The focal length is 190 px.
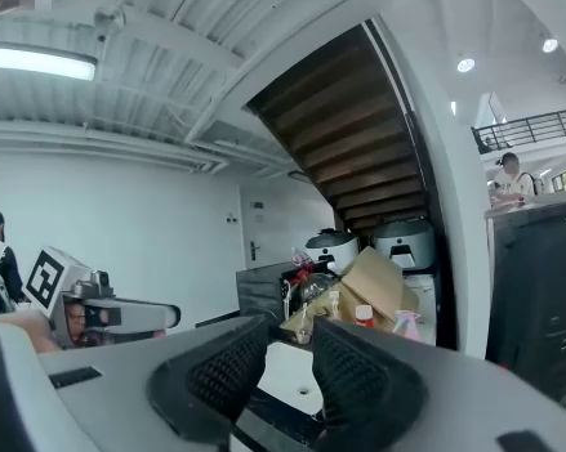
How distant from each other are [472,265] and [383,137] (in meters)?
1.542

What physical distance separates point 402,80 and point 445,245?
2.049 meters

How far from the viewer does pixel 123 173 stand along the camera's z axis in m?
1.937

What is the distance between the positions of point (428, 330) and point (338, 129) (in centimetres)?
185.6

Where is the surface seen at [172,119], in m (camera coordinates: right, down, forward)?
(-1.347, -1.268, 1.982)

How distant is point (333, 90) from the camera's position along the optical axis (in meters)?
1.520

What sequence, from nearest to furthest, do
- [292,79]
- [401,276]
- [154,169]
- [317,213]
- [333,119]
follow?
1. [401,276]
2. [292,79]
3. [333,119]
4. [154,169]
5. [317,213]

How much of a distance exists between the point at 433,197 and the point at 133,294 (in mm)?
3866

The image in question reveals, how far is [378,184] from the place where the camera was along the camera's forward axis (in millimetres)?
2338

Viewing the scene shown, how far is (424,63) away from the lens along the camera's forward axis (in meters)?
0.661

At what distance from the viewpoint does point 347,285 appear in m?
0.709

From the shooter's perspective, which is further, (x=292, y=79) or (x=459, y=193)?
(x=292, y=79)

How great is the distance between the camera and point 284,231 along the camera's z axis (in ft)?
12.744

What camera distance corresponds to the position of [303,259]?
1518 millimetres

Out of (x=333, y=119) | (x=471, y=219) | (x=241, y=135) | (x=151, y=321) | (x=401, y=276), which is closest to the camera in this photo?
(x=151, y=321)

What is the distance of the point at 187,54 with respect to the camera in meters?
1.097

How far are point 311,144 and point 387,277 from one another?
170.1cm

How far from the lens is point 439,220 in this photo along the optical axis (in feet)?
6.972

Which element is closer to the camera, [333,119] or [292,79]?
[292,79]

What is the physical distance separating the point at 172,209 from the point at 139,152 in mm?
811

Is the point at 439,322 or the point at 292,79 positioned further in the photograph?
the point at 292,79

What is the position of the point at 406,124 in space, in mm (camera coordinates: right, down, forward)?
(1184, -976, 1522)

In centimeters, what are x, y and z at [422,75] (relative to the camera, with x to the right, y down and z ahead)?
(69.8, -76.1, 68.4)
